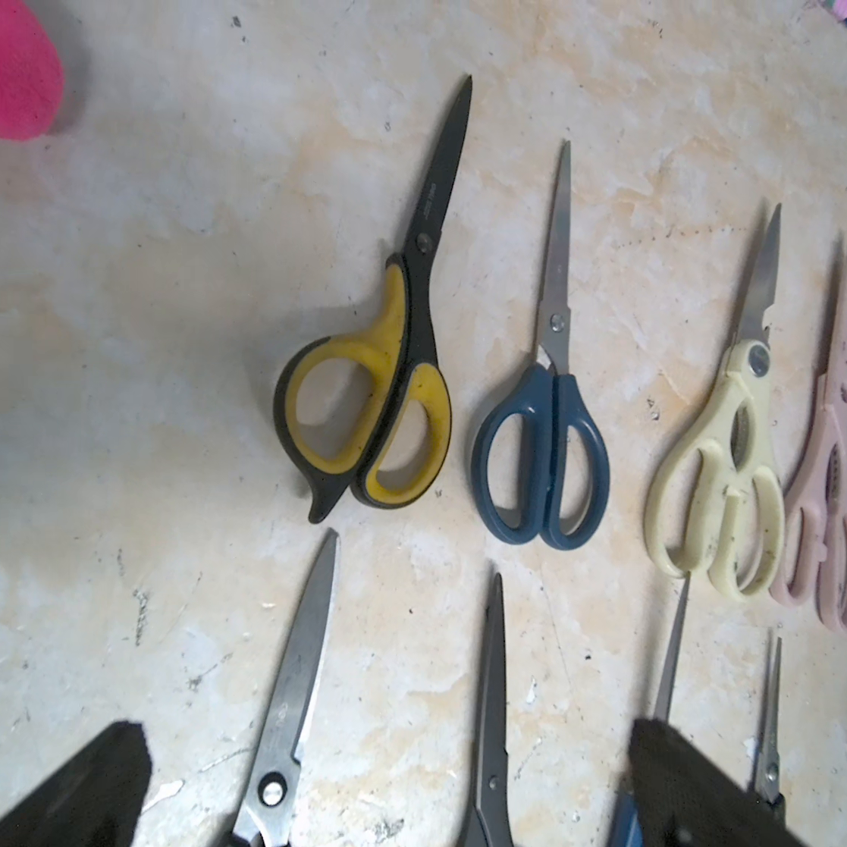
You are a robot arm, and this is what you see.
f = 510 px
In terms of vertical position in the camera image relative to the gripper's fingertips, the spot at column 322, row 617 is further up.
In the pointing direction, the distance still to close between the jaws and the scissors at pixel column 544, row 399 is 0.14 m.
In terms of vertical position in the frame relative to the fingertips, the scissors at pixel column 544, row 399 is further up.
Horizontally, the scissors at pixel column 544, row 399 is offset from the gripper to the right.
